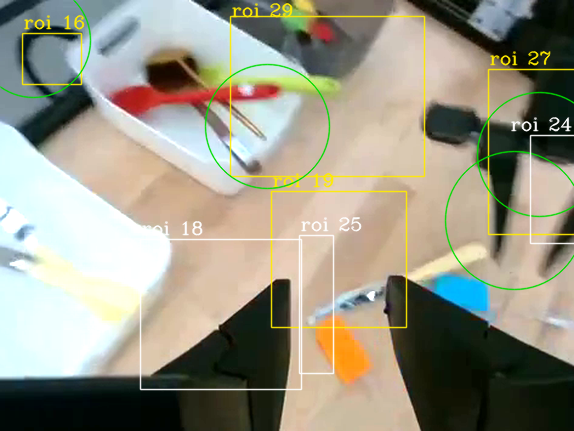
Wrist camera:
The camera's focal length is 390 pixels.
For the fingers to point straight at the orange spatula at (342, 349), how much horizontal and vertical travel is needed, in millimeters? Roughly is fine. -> It needs 30 millimeters to the right and 179 millimeters down.
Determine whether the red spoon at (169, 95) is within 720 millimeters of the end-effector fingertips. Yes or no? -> Yes
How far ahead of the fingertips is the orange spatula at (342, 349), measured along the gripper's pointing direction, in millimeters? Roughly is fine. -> The orange spatula at (342, 349): 207 millimeters.
